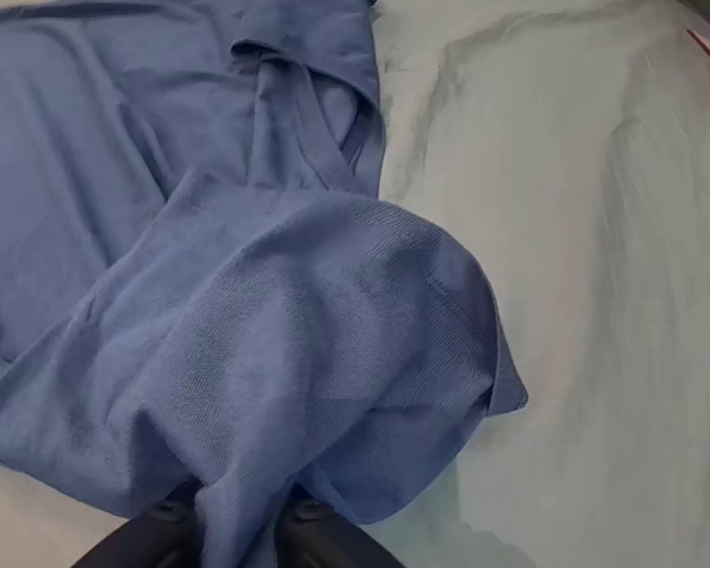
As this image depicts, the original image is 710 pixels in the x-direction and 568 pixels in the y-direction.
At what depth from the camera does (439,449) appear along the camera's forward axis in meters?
0.129

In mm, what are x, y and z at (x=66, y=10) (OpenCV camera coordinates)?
(-272, -289, 326)

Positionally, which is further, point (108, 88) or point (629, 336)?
point (108, 88)

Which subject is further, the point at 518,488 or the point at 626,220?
the point at 626,220

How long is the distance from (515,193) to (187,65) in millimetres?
221

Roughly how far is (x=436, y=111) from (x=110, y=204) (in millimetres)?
198

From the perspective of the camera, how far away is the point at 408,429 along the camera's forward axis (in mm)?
125

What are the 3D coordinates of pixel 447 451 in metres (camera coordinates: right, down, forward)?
(0.030, 0.050, 0.130)

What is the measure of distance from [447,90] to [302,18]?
0.345 ft

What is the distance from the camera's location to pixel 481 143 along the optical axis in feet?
0.818

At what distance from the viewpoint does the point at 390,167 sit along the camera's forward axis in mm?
230

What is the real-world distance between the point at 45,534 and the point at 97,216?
152 mm

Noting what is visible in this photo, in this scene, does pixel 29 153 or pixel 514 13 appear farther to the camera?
pixel 514 13

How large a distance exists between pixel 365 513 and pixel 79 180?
0.212 m

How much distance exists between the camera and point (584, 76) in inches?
12.49

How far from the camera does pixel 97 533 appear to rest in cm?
12.8

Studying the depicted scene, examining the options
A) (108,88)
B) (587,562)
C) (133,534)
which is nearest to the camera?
(133,534)

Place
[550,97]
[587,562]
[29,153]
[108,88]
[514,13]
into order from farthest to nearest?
1. [514,13]
2. [550,97]
3. [108,88]
4. [29,153]
5. [587,562]

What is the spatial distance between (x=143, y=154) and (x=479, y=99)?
0.213 meters

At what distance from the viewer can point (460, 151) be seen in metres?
0.243

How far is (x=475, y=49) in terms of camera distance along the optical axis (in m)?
0.317

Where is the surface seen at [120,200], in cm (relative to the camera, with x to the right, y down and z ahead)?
(-11.5, -4.3, 19.7)

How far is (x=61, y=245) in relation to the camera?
0.585 ft
